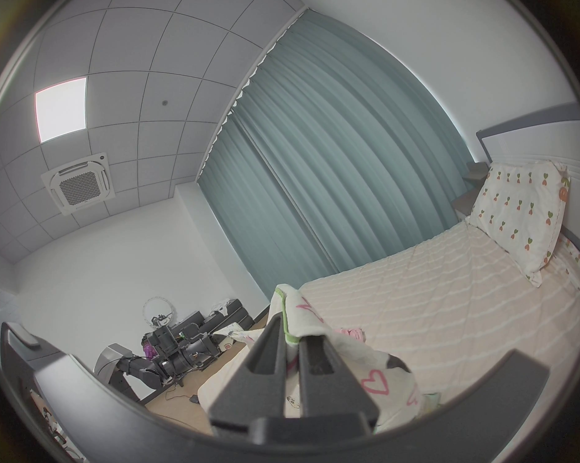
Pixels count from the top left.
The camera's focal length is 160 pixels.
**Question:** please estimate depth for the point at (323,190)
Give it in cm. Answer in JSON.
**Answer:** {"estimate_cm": 158.5}

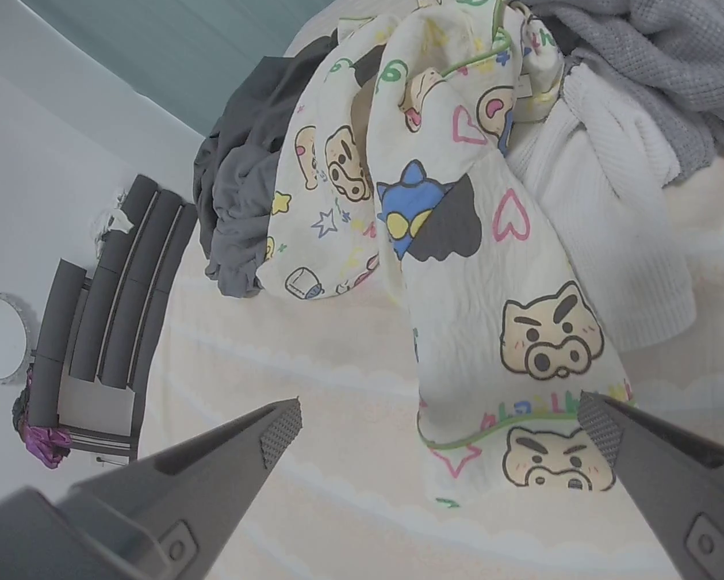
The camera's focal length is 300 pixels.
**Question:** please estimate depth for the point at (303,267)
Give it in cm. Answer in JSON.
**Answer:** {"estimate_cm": 24.0}

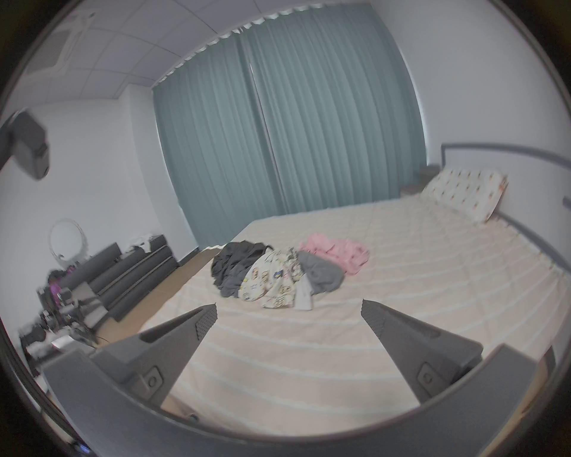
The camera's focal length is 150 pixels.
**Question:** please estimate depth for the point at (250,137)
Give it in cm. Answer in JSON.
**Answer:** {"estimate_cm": 154.8}

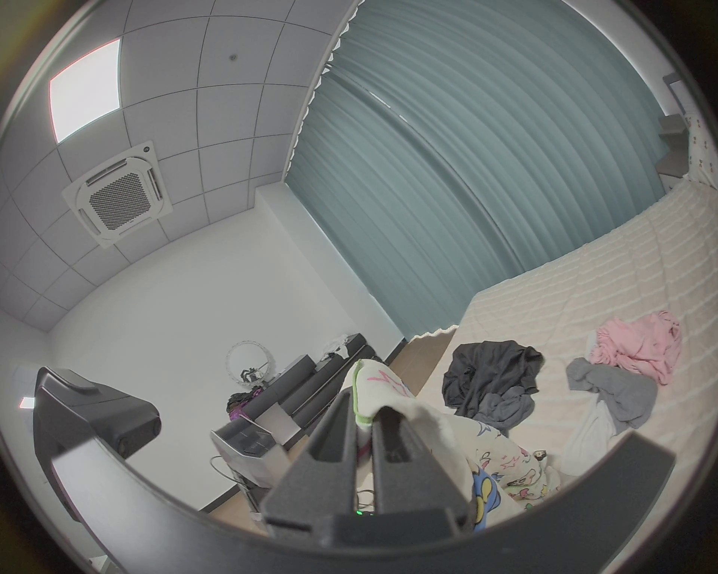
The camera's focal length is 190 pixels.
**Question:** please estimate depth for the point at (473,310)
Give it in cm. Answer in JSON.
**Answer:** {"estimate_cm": 112.6}

